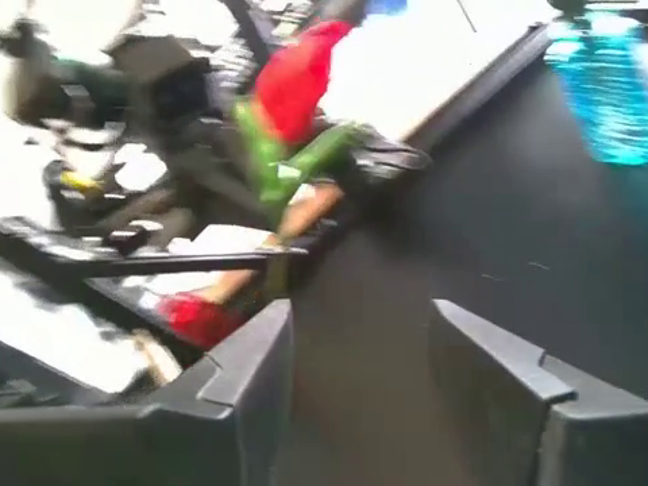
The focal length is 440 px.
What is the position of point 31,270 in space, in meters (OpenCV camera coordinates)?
(-0.358, 0.034, 0.537)

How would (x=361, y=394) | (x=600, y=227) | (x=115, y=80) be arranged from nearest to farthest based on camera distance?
1. (x=115, y=80)
2. (x=600, y=227)
3. (x=361, y=394)

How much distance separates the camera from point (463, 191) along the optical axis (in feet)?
1.706

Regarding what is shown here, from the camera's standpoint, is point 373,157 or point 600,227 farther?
point 373,157

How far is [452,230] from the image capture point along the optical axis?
49.1cm

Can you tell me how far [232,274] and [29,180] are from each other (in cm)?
278.2

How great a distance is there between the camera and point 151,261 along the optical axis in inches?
22.88

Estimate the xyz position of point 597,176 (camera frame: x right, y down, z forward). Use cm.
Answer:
(25.8, -6.3, 40.8)

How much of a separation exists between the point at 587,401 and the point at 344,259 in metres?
0.532

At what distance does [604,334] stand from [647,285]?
1.90 inches

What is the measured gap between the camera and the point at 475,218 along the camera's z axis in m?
0.478

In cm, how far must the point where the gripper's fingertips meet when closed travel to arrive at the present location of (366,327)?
38.2

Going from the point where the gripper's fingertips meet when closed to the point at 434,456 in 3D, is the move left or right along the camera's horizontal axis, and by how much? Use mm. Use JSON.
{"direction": "right", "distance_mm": 76}

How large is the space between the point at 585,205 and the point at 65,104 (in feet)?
1.421

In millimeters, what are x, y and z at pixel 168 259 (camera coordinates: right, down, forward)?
(-208, 23, 587)

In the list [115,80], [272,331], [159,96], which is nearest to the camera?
[272,331]

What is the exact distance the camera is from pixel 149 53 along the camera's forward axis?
0.278 m

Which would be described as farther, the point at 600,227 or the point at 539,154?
the point at 539,154

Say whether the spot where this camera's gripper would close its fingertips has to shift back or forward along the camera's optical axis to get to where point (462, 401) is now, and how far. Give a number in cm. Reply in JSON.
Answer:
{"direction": "back", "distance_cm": 2.4}

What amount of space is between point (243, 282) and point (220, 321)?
0.429 feet

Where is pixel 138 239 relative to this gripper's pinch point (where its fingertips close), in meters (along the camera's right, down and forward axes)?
(-0.142, -0.021, 0.200)

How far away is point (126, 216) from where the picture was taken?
29.7 cm

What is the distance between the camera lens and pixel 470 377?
8.1cm

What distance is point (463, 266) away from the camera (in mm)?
446

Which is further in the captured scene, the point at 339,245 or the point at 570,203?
the point at 339,245

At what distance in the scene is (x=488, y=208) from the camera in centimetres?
47.4

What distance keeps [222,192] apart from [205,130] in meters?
0.057
